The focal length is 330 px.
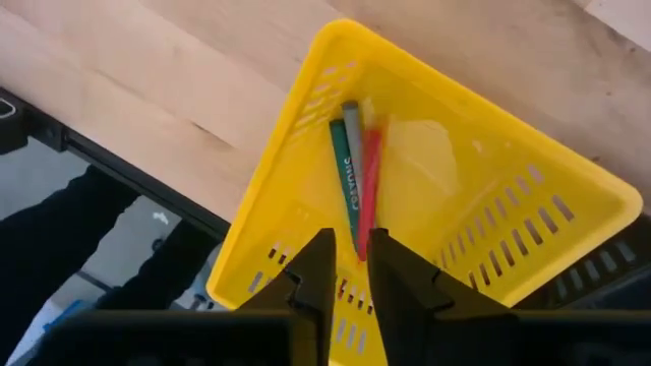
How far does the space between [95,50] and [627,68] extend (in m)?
0.258

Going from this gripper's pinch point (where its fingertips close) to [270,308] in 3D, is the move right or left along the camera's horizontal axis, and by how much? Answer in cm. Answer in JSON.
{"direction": "left", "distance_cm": 2.0}

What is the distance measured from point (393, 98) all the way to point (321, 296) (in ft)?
0.382

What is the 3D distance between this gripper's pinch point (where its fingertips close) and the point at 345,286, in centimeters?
11.0

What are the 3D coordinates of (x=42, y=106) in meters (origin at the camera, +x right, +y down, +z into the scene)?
(-0.187, -0.053, 0.218)

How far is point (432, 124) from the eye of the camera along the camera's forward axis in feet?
0.514

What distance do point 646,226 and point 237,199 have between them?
0.685 feet

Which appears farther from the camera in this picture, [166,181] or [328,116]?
[166,181]

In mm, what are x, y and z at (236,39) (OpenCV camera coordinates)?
(-43, -73, 162)

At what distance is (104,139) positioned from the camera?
21.8cm

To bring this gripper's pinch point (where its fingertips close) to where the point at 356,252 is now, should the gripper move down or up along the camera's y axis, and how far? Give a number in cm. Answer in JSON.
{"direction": "down", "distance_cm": 2.3}

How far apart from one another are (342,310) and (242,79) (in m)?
0.143

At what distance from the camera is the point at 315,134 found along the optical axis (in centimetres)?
16.4

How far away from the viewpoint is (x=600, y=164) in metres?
0.148

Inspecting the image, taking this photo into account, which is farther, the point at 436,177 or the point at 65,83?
the point at 65,83

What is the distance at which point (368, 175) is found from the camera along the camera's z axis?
0.171m

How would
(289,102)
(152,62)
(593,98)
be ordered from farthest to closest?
(152,62)
(593,98)
(289,102)

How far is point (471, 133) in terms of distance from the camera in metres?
0.154

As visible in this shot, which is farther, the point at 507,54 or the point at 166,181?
the point at 166,181

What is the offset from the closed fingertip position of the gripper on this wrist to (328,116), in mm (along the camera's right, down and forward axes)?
(-8, -52, 51)

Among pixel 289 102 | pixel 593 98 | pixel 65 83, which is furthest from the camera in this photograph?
pixel 65 83

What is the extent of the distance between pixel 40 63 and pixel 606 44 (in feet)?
0.963

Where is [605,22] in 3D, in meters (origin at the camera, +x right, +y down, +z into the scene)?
(0.107, -0.061, 0.123)

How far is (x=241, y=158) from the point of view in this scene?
196mm

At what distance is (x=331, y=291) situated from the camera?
7.2cm

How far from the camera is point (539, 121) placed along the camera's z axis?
0.477ft
